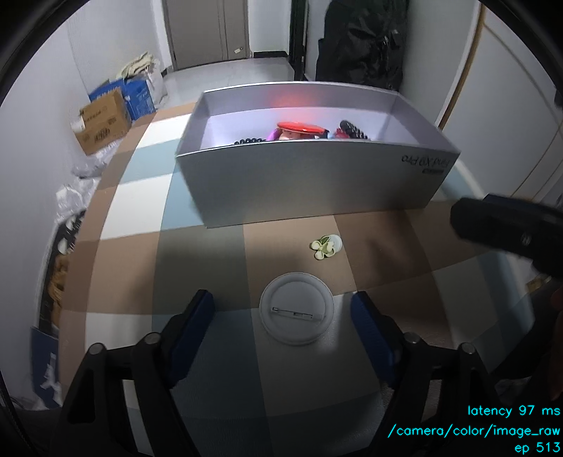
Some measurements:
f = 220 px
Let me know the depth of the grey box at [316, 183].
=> 4.8 in.
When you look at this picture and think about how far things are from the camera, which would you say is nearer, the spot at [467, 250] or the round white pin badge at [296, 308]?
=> The round white pin badge at [296, 308].
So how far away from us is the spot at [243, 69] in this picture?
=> 57.8 in.
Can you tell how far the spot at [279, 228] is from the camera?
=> 5.7 in.
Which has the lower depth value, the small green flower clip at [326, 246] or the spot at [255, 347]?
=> The spot at [255, 347].
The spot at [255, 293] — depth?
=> 4.8 in.
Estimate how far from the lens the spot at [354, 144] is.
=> 3.9 in.
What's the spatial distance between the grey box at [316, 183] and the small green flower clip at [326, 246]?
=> 1.5 in.
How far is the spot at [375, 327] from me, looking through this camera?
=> 3.0 in.
